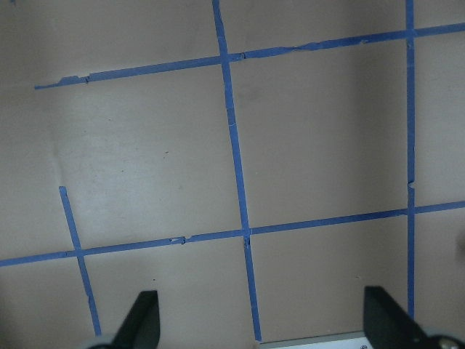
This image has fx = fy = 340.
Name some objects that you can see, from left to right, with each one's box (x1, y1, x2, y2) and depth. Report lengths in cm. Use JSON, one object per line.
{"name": "white flat panel", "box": [0, 258, 94, 349], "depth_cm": 51.4}
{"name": "white flat panel", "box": [86, 238, 254, 349], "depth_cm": 51.1}
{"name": "white flat panel", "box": [221, 0, 405, 52], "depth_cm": 42.3}
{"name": "white flat panel", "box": [232, 41, 407, 226], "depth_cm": 45.7}

